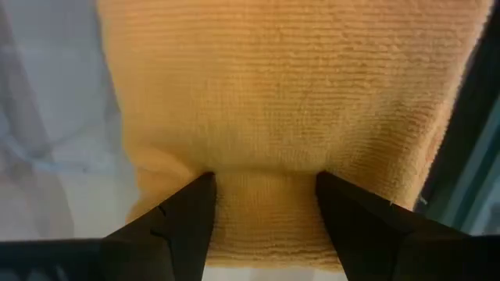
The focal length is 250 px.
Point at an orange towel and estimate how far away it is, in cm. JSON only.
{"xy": [289, 93], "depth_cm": 9.4}
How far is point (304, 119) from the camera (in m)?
0.097
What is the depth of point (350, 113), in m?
0.096
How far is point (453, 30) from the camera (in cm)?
8.7
